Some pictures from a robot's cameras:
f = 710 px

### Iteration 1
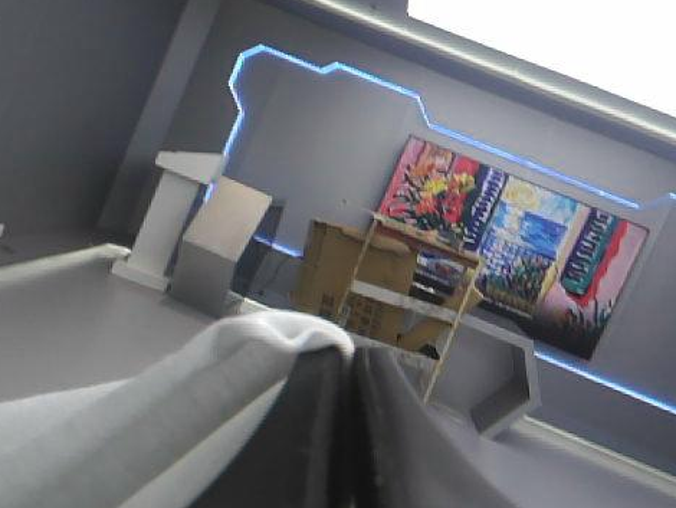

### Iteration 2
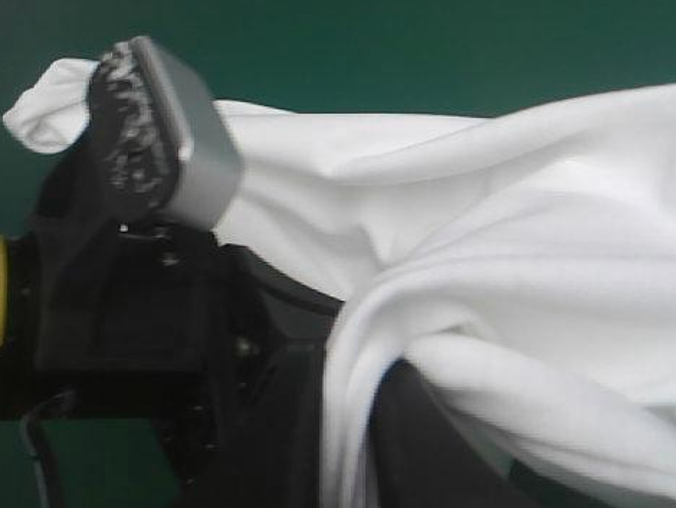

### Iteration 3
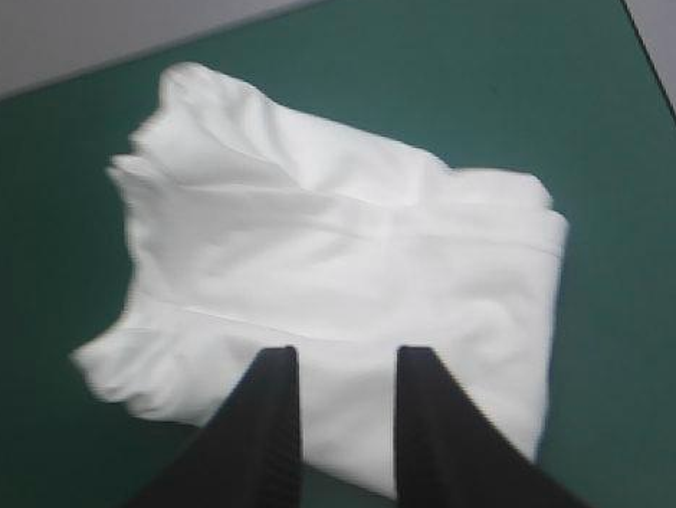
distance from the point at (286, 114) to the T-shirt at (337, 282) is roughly 0.12 meters
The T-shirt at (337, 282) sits 0.39 meters from the camera.
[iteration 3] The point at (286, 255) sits 0.39 meters from the camera.
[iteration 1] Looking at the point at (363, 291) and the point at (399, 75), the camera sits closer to the point at (363, 291).
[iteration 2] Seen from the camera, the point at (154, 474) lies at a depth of 0.38 meters.
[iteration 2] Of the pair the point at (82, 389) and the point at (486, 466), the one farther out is the point at (82, 389).
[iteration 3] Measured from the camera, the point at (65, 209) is 0.48 meters away.
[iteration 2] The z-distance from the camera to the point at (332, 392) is 0.10 meters.
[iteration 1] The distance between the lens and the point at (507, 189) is 5.77 meters.
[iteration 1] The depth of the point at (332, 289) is 4.53 meters.
